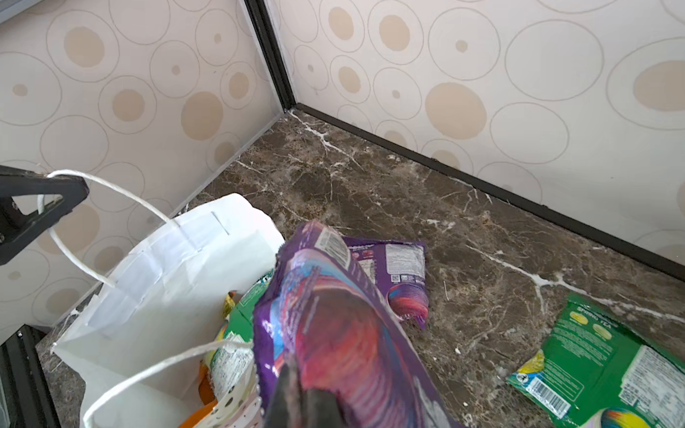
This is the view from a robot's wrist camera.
Prompt: Report the depth value at the purple snack at (342, 347).
Response: 10cm

Prompt: Report the depth value at the green packet at (607, 378).
Response: 41cm

Prompt: Report the depth value at the point at (556, 221).
Response: 56cm

Prompt: Report the depth value at the point at (574, 394).
Response: 40cm

